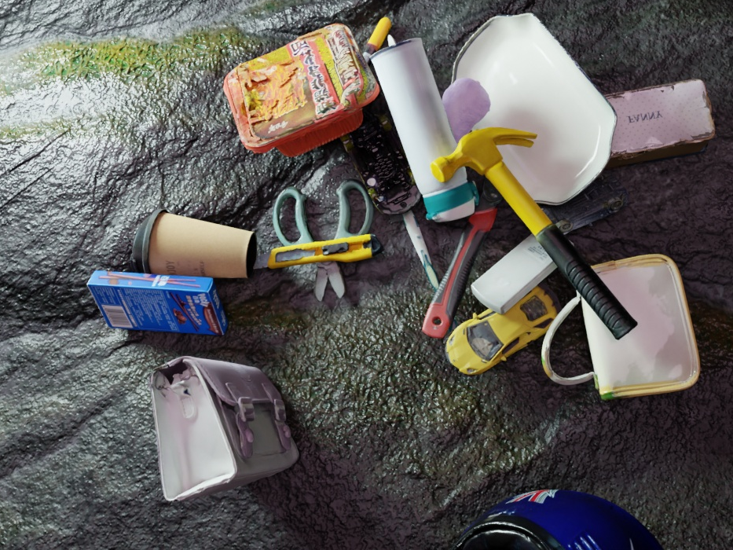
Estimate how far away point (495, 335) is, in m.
0.869
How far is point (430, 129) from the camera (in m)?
0.861
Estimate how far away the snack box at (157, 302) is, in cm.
91.7
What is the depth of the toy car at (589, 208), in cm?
91.7
